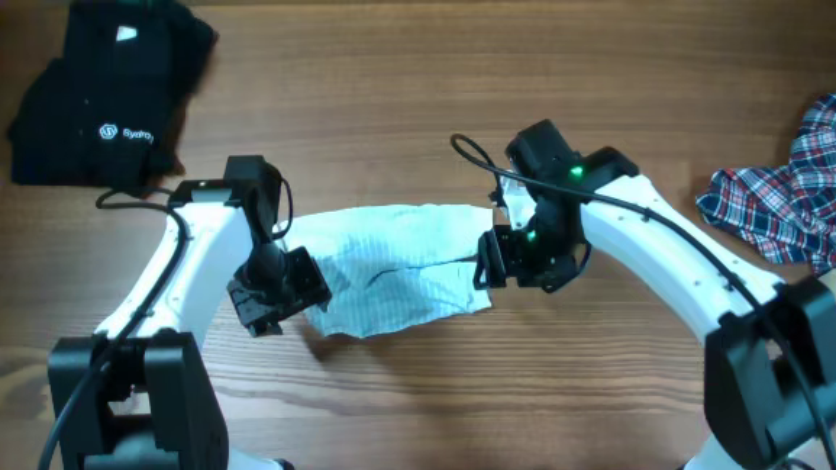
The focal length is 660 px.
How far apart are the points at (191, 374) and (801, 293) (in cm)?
41.4
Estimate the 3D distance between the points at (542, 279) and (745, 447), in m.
0.328
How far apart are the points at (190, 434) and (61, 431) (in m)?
0.085
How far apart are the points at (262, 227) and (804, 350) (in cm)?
48.0
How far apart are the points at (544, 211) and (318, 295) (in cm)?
30.3
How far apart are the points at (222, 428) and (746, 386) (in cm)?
37.2
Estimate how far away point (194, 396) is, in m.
0.441
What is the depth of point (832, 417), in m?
0.469
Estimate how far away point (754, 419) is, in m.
0.449
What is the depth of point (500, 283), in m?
0.756
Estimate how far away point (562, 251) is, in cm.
71.9
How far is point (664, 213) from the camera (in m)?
0.541
